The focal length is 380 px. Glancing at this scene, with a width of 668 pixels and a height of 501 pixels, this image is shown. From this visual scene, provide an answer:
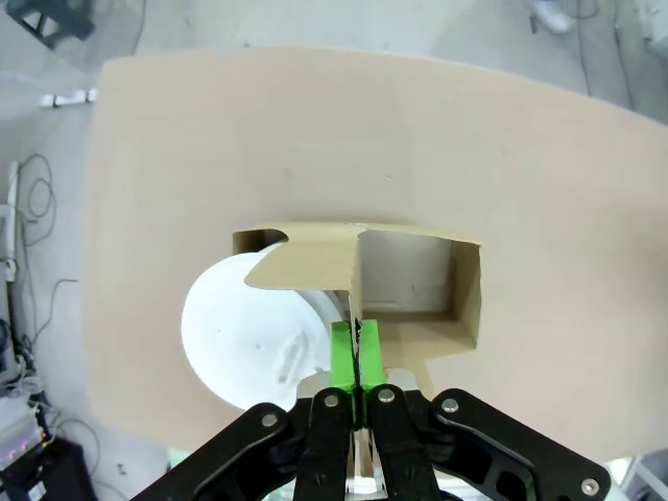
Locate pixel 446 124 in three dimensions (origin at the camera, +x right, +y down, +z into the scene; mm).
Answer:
(145, -169, 453)

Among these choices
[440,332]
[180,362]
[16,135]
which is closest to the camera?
[440,332]

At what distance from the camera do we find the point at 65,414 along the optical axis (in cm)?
155.8

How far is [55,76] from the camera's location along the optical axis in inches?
55.25

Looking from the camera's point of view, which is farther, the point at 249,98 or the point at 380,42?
the point at 380,42

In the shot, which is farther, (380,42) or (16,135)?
(16,135)

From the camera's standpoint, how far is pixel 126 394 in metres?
0.517

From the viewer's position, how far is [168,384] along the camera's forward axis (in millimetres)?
510

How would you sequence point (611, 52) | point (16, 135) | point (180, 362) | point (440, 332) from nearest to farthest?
point (440, 332) < point (180, 362) < point (611, 52) < point (16, 135)

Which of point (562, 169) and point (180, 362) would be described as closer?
point (562, 169)

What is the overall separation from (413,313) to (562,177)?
10.98 inches

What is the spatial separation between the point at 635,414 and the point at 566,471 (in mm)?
652

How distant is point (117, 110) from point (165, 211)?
18.6 centimetres

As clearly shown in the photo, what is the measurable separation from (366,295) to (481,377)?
0.199m

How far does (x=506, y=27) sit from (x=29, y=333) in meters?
2.693

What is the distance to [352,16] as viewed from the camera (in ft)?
4.108

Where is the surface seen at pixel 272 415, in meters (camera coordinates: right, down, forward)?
(-0.017, 0.045, 0.100)

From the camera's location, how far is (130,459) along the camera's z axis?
1.534 meters

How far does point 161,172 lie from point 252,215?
15.0 centimetres

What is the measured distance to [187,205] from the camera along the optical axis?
1.591 ft

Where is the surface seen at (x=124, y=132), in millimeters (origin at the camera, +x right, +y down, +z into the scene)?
(-311, -184, 483)

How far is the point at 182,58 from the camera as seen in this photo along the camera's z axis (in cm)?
46.8

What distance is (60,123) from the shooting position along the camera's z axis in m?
1.421
